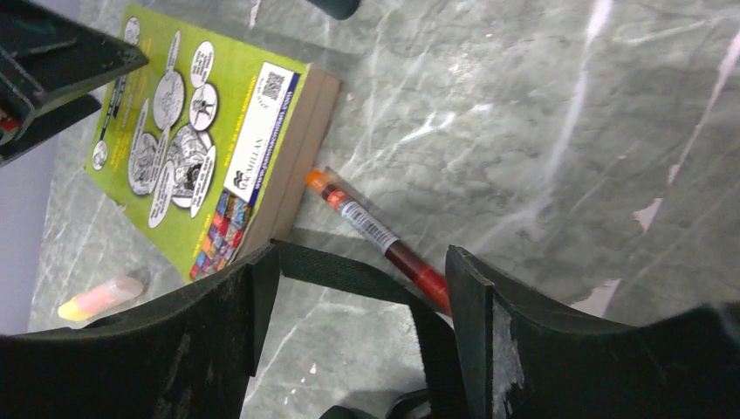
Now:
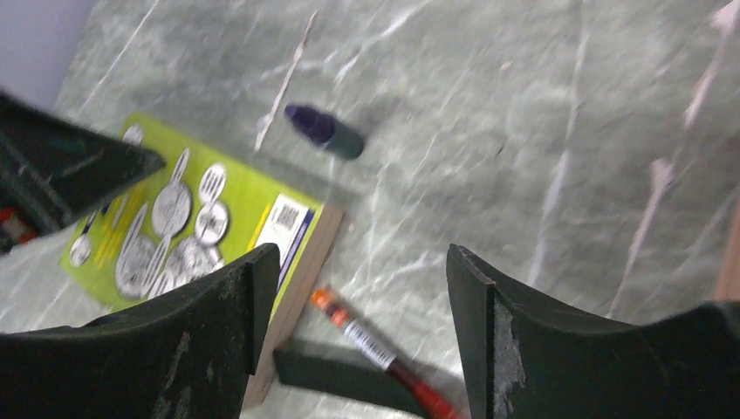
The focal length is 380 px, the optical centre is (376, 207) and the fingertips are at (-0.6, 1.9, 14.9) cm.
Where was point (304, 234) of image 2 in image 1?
[291, 101]
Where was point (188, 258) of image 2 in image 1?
[185, 147]
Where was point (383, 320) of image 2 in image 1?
[386, 200]
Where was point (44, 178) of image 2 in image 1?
[9, 52]
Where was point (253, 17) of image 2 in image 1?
out of view
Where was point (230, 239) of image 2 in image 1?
[220, 122]
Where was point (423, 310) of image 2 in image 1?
[430, 184]
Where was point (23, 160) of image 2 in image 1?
out of view
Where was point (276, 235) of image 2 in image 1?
[262, 107]
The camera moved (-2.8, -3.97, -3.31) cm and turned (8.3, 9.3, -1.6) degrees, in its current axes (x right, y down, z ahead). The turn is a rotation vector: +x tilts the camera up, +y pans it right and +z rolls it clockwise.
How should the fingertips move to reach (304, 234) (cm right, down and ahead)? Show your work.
In image 1: (291, 101)
Lens distortion: small
Corrected for the turn = (291, 101) rotated by (-8.3, -9.3, 1.6) degrees = (229, 152)
Shift in y = 152 - 234 = -82 px
Pixels from centre = 152 - 207 = -55 px
Depth = (focal length × move down - pixels from centre × move ahead) / shift = (380 × (-3.97) - (-55) × (-3.31)) / (-82) = (-1508.6 - 182.05) / (-82) = -1690.65 / (-82) = 20.6 cm
Right of the camera = (x - centre x) × depth / focal length = (304 - 376) × 20.6 / 380 = -3.9 cm
Down from the camera = (y - centre y) × depth / focal length = (234 - 207) × 20.6 / 380 = 1.5 cm
Offset = (right, down, depth) - fingertips = (-3.9, 1.5, 20.6) - (-0.6, 1.9, 14.9) = (-3.3, -0.4, 5.7) cm
Would the fingertips close on that exact spot? no
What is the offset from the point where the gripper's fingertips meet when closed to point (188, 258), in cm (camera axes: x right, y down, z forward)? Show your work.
In image 1: (185, 147)
Lens distortion: small
Corrected for the turn = (185, 147) rotated by (-8.3, -9.3, 1.6) degrees = (105, 193)
Shift in x = 105 - 188 = -83 px
Pixels from centre = 105 - 376 = -271 px
Depth = (focal length × move right - pixels from centre × move ahead) / shift = (380 × (-2.8) - (-271) × (-3.31)) / (-83) = (-1064 - 897.01) / (-83) = -1961.01 / (-83) = 23.6 cm
Right of the camera = (x - centre x) × depth / focal length = (188 - 376) × 23.6 / 380 = -11.7 cm
Down from the camera = (y - centre y) × depth / focal length = (258 - 207) × 23.6 / 380 = 3.2 cm
Offset = (right, down, depth) - fingertips = (-11.7, 3.2, 23.6) - (-0.6, 1.9, 14.9) = (-11.1, 1.3, 8.7) cm
Would the fingertips close on that exact spot? no
